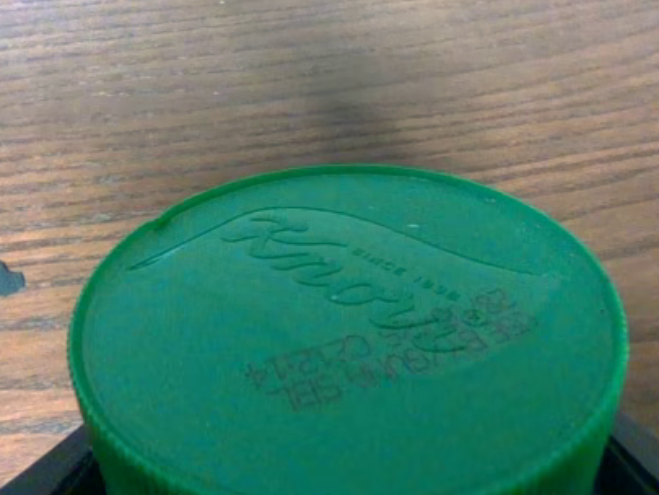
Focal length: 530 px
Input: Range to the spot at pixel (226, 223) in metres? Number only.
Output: 0.075
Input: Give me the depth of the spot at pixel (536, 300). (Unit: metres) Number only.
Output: 0.065
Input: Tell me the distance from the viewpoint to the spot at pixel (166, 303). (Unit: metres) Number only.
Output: 0.064
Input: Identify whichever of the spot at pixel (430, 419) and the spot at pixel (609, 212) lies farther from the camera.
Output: spot at pixel (609, 212)
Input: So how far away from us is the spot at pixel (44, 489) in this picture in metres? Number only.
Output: 0.062
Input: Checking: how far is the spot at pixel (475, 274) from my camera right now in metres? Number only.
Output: 0.068
